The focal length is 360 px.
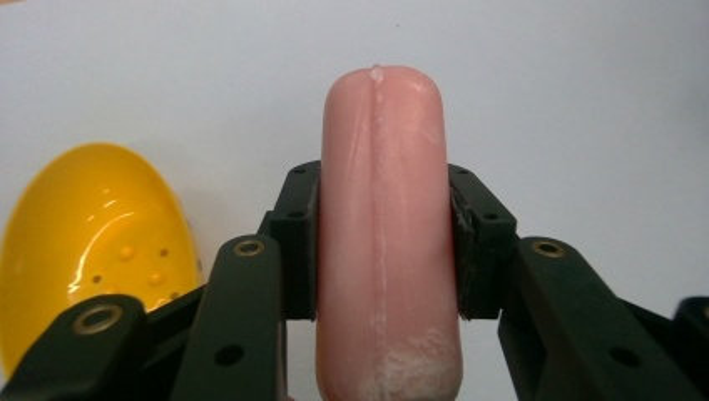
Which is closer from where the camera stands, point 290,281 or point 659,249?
point 290,281

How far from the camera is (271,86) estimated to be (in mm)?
267

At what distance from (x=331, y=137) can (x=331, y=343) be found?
4.9 cm

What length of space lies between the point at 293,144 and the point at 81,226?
0.420ft

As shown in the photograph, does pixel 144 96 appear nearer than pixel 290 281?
No

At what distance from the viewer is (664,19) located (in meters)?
0.372

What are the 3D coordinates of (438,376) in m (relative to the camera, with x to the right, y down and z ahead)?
(0.017, 0.036, 0.073)

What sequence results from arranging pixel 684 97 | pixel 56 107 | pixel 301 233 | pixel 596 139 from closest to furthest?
pixel 301 233 → pixel 56 107 → pixel 596 139 → pixel 684 97

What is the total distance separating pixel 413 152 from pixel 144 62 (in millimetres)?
255

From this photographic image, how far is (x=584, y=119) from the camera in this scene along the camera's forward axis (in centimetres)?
29.3

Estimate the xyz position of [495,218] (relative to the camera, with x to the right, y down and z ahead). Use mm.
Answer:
(32, 4, 81)

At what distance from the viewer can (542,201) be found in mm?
254

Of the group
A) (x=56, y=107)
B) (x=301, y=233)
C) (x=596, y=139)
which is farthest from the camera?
(x=596, y=139)

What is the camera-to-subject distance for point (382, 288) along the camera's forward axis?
0.077m

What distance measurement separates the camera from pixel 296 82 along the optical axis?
27.1 cm

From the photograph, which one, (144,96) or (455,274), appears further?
(144,96)

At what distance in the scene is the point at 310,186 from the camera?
0.096 m

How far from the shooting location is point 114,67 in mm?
255

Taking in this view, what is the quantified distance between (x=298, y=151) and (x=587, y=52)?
0.286 meters

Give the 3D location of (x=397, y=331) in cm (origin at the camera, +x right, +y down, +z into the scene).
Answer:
(0.9, 2.7, 7.5)

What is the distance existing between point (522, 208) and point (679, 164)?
15.1cm

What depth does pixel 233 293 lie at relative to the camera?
0.209 feet

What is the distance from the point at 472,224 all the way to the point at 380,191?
2.2 cm
